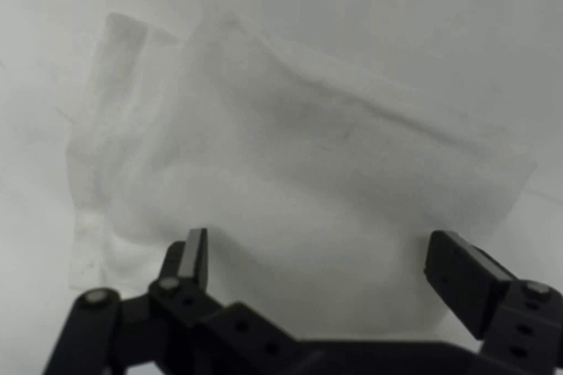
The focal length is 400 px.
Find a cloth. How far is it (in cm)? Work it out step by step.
Location: (243, 139)
Edge pixels: (74, 132), (496, 225)
Span in the image = √((496 − 74)² + (225 − 132)²) = 432 px
Physical span ≈ 20.0 cm
Depth = focal length × physical span / span in the image = 400 × 20.0 / 432 = 18.5 cm
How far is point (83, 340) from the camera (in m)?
0.092
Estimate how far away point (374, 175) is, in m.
0.176
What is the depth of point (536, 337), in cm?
9.0
